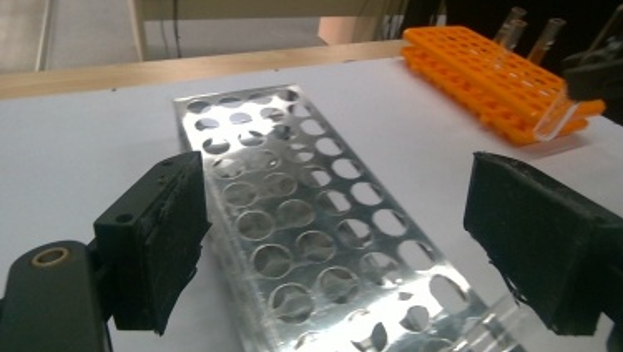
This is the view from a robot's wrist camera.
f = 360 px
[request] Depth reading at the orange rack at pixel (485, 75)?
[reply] 17.4 inches
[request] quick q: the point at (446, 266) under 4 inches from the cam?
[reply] no
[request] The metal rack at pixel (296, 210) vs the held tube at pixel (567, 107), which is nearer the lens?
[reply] the metal rack
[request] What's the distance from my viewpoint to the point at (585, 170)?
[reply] 15.9 inches
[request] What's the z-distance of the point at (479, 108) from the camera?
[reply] 17.5 inches
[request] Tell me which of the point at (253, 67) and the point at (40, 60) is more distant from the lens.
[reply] the point at (40, 60)
